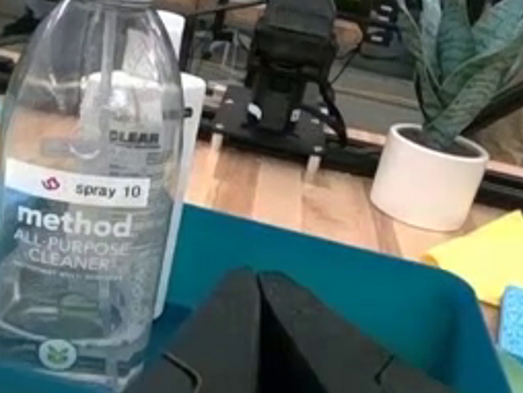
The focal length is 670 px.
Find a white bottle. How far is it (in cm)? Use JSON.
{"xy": [93, 105], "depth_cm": 24.7}
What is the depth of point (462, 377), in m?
0.356
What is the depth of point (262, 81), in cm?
71.6
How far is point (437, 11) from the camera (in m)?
0.633
